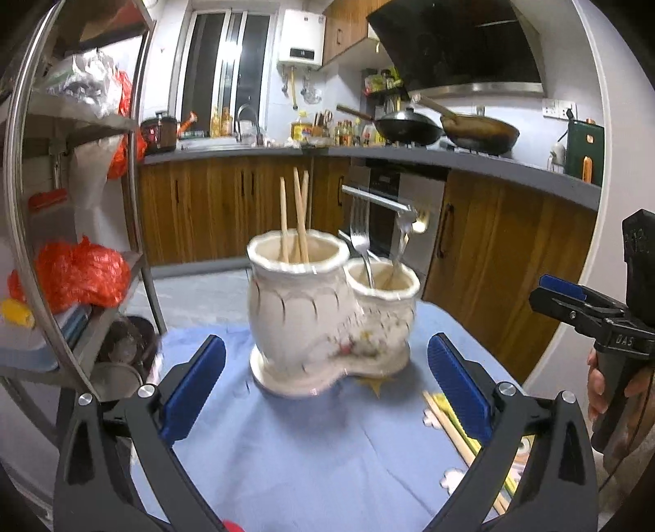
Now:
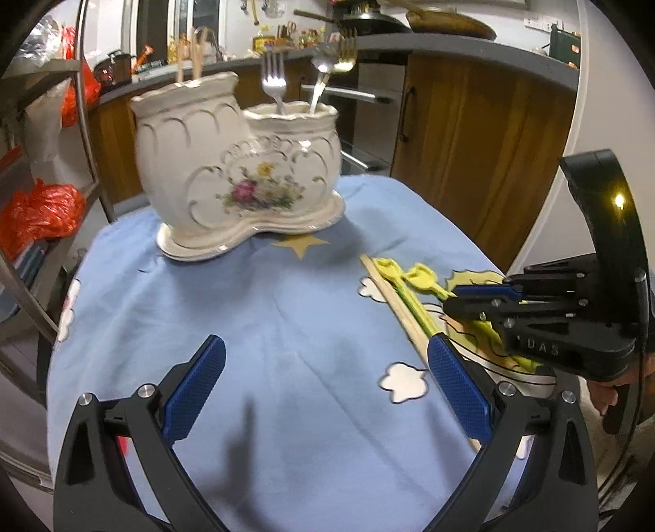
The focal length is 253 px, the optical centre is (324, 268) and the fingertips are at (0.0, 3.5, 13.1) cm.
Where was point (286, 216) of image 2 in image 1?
[371, 364]
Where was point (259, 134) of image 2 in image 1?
[364, 306]
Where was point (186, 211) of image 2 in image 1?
[299, 365]
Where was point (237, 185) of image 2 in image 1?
[342, 345]
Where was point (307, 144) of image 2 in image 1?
[399, 316]
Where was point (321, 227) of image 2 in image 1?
[395, 371]
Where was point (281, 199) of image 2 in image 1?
[372, 354]
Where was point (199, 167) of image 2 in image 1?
[321, 336]
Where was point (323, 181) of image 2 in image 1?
[404, 340]
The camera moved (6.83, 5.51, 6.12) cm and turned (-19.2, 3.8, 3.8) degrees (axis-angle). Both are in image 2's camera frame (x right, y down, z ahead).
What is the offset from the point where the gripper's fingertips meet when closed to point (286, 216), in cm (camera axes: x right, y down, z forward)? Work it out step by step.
Match in image 1: (371, 364)
Lens distortion: too large to triangulate
Estimated depth ~ 21.3 cm
Right of the camera ~ -3.3 cm
Down from the camera ~ -4.5 cm
From the fingertips = (right, down, depth) - fingertips = (-3.3, -4.5, 21.3) - (0.0, 3.5, 13.1) = (-3.3, -8.0, 8.2) cm
Would closing now pinch that exact spot? no
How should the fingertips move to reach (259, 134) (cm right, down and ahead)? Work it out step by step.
Match in image 1: (364, 306)
Lens distortion: too large to triangulate
Estimated depth ~ 16.2 cm
Right of the camera ~ -4.8 cm
Down from the camera ~ -9.8 cm
From the fingertips = (right, down, depth) - fingertips = (-4.8, -9.8, 16.2) - (0.0, 3.5, 13.1) = (-4.8, -13.3, 3.1) cm
Would closing now pinch that exact spot? no
